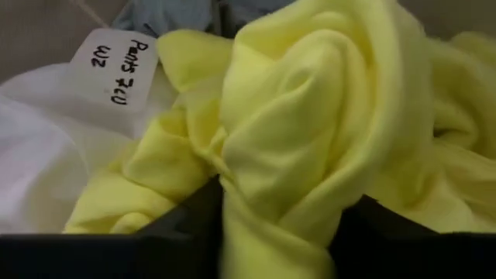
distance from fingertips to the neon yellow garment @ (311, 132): 5 cm
